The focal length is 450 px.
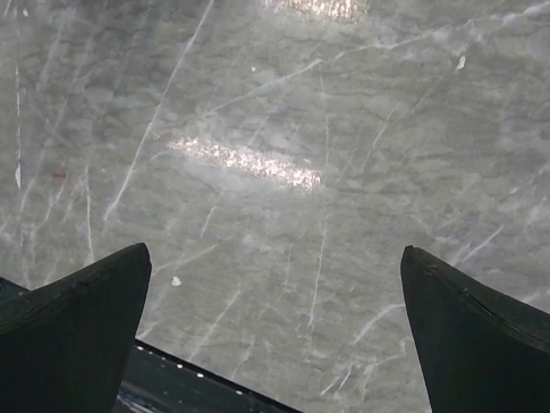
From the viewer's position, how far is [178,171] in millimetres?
340

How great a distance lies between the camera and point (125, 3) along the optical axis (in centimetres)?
31.9

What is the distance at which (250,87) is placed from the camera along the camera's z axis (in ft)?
0.986

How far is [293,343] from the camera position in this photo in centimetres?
34.2

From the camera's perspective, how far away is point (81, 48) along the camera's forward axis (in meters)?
0.343

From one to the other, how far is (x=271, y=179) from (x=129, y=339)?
0.191 metres

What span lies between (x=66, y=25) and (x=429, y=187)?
0.294 meters

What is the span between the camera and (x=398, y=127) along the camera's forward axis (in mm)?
271

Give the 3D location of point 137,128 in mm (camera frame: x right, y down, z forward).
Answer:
(-105, -60, 343)

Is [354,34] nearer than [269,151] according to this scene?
Yes

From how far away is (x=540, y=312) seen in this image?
89mm

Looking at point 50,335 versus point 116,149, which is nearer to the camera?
point 50,335

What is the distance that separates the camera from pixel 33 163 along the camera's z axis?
1.296ft

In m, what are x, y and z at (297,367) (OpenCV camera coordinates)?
(0.018, 0.125, 0.347)

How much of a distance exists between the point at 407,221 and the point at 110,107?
0.238 m

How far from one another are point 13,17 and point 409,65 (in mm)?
316

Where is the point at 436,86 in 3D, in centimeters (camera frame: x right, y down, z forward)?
(9.4, -7.0, 25.7)

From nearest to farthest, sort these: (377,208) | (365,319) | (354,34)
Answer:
(354,34), (377,208), (365,319)

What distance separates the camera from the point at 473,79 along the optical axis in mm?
249

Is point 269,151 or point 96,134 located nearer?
point 269,151

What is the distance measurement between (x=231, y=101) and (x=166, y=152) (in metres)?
0.069

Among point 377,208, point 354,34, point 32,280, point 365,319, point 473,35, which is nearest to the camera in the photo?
point 473,35

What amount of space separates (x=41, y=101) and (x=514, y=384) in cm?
39.7
